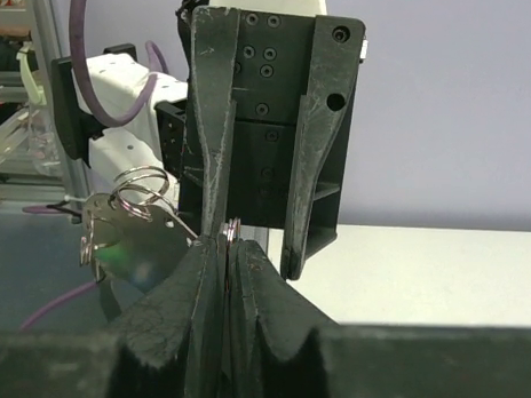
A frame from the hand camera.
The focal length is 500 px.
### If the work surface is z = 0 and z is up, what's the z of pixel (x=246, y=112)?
37.0 centimetres

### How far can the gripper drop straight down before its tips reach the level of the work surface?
37.1 centimetres

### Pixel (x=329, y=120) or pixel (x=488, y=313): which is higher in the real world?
Pixel (x=329, y=120)

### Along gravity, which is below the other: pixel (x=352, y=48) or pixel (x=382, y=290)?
Pixel (x=382, y=290)

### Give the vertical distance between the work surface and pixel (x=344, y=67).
39.3 centimetres

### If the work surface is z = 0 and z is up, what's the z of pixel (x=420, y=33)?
28.6 centimetres

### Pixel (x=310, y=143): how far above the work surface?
37.0 centimetres

